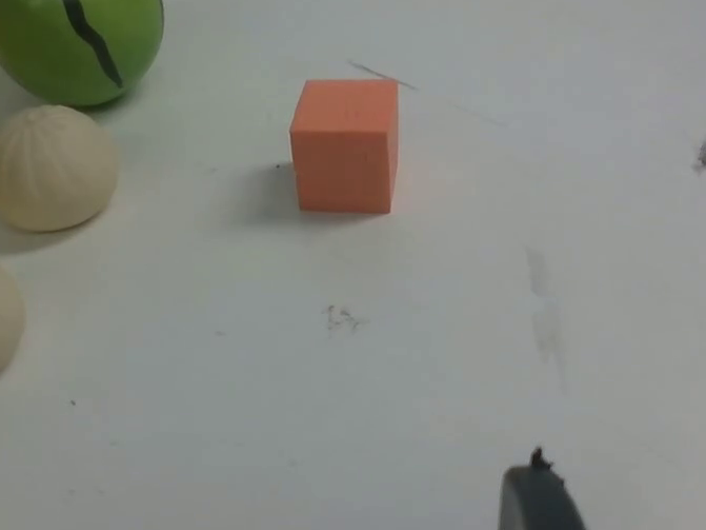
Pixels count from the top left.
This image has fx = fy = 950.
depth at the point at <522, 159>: 14.7 inches
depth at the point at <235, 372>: 11.9 inches
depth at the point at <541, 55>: 16.8 inches
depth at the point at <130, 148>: 15.7 inches
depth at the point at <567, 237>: 13.3 inches
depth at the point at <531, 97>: 15.9 inches
